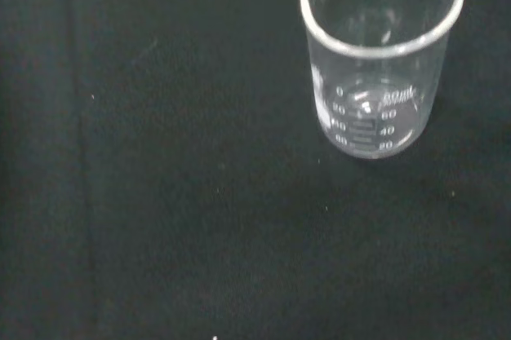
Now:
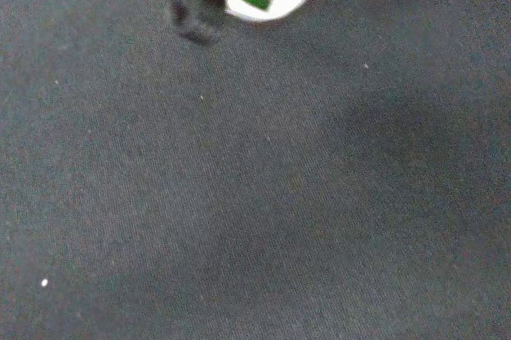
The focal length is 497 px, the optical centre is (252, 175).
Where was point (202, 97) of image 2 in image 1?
[326, 208]
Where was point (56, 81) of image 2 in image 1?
[218, 190]
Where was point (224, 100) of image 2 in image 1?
[342, 211]
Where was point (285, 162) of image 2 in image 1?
[390, 260]
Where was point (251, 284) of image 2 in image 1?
out of view
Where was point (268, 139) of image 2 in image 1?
[376, 242]
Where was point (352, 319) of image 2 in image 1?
out of view
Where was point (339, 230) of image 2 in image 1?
[433, 314]
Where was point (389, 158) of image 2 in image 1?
[469, 262]
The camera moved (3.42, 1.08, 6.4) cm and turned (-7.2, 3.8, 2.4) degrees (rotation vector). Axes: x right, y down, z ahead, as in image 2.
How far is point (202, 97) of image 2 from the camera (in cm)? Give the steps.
In image 1: (326, 208)
Lens distortion: small
With the camera's turn undone = (326, 208) rotated by (7.2, -3.8, -2.4) degrees = (293, 143)
Shift in x = 293 - 202 = 91 px
Pixels from centre = 293 - 252 = 41 px
Depth = (focal length · move right - pixels from centre · move ahead) / shift = (497 · 3.42 - 41 · 6.4) / 91 = (1699.74 - 262.4) / 91 = 1437.34 / 91 = 15.8 cm
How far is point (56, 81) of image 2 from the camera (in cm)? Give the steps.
In image 1: (218, 190)
Lens distortion: small
With the camera's turn undone = (218, 190) rotated by (7.2, -3.8, -2.4) degrees = (184, 129)
Shift in x = 184 - 56 = 128 px
Pixels from centre = 184 - 252 = -68 px
Depth = (focal length · move right - pixels from centre · move ahead) / shift = (497 · 3.42 - (-68) · 6.4) / 128 = (1699.74 - (-435.2)) / 128 = 2134.94 / 128 = 16.7 cm
